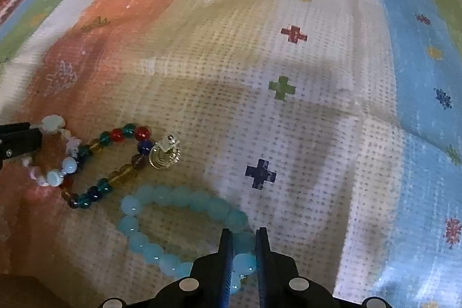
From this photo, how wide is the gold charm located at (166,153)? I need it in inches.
It's about 0.8 in across.

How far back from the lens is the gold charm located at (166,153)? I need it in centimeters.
It's about 13.9 cm away.

